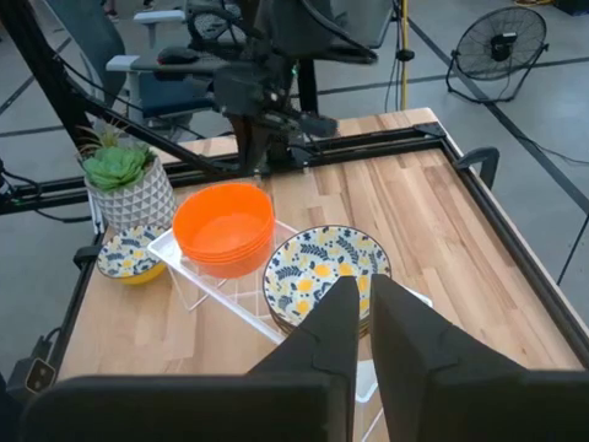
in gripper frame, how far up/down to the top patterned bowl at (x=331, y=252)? 12.5 centimetres down
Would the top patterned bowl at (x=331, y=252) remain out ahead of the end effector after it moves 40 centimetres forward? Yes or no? no
